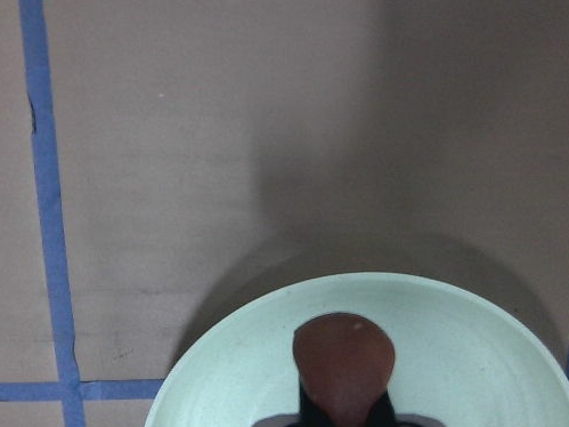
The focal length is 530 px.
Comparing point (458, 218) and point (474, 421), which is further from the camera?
point (474, 421)

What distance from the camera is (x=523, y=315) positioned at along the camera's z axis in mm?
245

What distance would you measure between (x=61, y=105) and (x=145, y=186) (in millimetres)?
48

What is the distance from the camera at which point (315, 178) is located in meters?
0.229

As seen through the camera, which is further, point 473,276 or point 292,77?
point 473,276

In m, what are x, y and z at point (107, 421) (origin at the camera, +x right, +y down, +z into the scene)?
(-0.086, 0.101, 0.261)

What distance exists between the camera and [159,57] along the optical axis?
21.7 cm

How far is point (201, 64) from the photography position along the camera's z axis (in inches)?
8.57

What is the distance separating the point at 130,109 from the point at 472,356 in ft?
0.622

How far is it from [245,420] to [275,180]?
0.117m

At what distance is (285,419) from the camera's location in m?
0.253

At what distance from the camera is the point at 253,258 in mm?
239

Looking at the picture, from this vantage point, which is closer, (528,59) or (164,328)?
(528,59)

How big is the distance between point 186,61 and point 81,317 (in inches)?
4.99

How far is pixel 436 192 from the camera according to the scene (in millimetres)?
230

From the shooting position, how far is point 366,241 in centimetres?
23.6

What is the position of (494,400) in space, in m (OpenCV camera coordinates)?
(0.100, 0.089, 0.251)

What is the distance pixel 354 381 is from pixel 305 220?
0.331 feet

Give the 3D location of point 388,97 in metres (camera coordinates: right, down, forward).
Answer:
(0.044, -0.049, 0.220)

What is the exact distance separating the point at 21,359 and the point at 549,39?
275mm

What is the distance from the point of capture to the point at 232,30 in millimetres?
214
